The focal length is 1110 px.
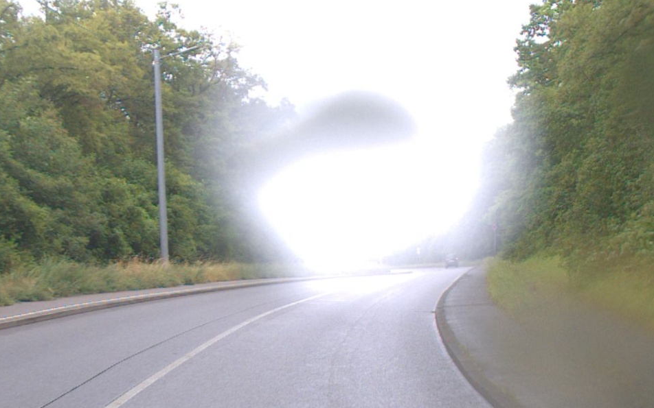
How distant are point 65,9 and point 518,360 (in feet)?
138

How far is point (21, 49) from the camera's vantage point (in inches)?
1759

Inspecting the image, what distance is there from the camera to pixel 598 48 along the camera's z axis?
2270 centimetres

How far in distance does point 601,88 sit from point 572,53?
2.44m

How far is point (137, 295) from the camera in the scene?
30009 millimetres

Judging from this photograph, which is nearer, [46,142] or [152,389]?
[152,389]

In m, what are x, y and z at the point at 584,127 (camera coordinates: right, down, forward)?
(6.71, -1.88, 29.71)

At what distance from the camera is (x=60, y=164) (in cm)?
3622

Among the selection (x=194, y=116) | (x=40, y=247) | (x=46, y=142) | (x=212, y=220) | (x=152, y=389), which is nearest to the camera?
(x=152, y=389)

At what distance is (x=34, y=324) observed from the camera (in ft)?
66.4

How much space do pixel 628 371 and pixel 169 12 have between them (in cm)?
6261

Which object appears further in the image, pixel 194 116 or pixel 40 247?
pixel 194 116

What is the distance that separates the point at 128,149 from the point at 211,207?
1048cm

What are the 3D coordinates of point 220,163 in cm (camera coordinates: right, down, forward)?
(-710, -257, 7358)

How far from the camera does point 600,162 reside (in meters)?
29.2

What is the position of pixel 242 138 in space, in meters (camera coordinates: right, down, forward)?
(-5.99, -4.39, 78.07)

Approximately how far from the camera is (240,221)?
67.7 m

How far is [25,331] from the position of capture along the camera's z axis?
1843cm

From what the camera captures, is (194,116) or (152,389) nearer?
(152,389)

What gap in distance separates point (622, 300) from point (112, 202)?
27051 mm

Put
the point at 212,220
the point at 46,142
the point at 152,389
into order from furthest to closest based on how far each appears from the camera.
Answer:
the point at 212,220 → the point at 46,142 → the point at 152,389

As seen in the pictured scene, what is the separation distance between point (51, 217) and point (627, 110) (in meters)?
17.9

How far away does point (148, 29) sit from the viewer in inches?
2765
